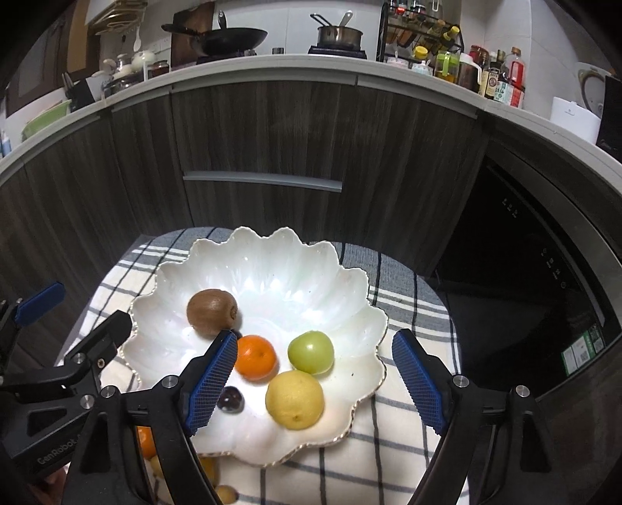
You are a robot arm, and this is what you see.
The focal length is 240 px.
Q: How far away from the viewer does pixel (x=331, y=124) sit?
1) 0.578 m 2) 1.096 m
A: 1)
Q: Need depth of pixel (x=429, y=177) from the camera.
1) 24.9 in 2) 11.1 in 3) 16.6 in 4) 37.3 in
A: 1)
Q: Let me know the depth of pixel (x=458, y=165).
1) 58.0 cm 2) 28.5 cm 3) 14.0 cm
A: 1)
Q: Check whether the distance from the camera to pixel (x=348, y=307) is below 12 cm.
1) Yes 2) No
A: 2)
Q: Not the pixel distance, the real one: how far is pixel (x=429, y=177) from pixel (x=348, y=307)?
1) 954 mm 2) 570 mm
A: 2)
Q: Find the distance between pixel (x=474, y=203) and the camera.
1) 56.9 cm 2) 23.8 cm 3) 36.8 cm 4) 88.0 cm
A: 1)
